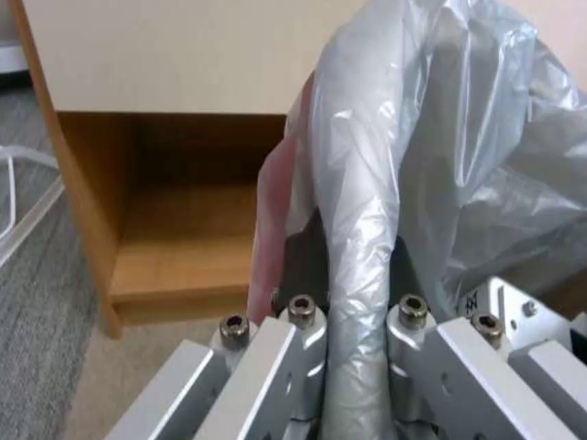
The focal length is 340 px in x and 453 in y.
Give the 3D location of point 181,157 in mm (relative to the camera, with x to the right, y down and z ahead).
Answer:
(-224, -93, 685)

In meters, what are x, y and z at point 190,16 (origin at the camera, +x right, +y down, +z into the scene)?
(-0.093, -0.138, 0.309)

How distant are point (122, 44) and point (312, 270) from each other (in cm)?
29.3

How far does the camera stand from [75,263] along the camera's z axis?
0.590 meters

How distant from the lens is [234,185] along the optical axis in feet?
2.106

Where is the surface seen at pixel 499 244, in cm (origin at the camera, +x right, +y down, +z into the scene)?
(10.0, 0.9, 15.8)

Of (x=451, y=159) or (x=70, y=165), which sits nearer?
(x=451, y=159)

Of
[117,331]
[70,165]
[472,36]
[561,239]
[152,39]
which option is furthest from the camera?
[117,331]

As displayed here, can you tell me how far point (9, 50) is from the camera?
33.21 inches

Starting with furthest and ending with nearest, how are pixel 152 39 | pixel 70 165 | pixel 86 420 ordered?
pixel 86 420 > pixel 70 165 > pixel 152 39

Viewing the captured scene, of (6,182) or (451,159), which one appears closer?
(451,159)

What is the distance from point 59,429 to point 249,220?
1.089ft

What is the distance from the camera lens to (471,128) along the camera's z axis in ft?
0.418

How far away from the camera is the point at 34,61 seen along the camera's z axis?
0.316 meters

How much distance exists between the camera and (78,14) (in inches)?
11.60

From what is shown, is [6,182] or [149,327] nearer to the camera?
[149,327]

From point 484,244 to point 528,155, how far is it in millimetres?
36

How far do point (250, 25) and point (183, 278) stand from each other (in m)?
0.295

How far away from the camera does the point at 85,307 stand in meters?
0.540

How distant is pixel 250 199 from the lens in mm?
620

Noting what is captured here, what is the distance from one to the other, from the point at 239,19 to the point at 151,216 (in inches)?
13.59

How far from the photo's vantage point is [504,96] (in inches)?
4.89
